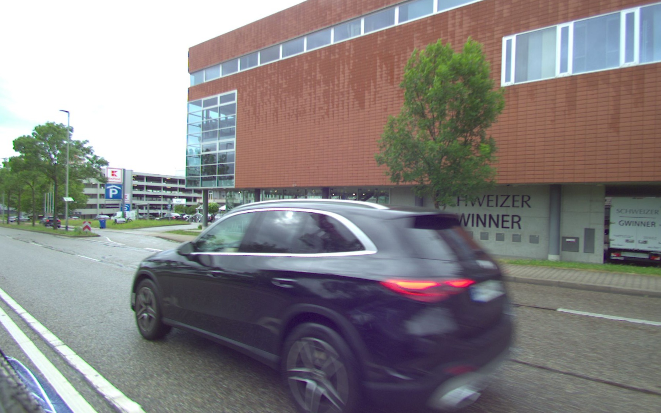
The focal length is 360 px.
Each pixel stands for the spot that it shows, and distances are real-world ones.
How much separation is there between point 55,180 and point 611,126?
42703mm

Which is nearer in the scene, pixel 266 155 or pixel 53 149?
pixel 266 155

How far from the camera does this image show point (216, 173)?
3299cm

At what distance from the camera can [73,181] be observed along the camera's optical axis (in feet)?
109

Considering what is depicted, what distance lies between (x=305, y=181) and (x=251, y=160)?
618 centimetres

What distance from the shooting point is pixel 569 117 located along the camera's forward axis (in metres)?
17.6

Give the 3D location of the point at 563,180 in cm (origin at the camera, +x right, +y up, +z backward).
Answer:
(1127, 121, -1765)

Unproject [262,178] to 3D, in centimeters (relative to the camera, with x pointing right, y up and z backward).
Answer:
(-559, 223, -2962)

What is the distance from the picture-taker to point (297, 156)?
27.5m

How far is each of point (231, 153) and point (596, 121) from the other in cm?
2583

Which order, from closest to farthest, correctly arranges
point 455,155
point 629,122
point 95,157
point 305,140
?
point 455,155 < point 629,122 < point 305,140 < point 95,157

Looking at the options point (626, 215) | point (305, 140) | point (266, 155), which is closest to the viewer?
point (626, 215)

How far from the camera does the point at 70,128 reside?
3182 centimetres

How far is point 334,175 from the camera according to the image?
83.5 feet

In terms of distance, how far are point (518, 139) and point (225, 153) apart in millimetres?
23471

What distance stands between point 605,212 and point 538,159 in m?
4.27

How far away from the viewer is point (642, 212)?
690 inches

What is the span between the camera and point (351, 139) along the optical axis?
24.7 meters

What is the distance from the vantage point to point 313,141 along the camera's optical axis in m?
26.6

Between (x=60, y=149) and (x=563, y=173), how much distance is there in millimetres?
39228

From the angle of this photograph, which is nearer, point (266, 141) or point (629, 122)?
point (629, 122)

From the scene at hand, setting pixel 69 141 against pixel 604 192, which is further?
pixel 69 141

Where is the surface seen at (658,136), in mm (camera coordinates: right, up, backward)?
(14105, 2950, -15746)
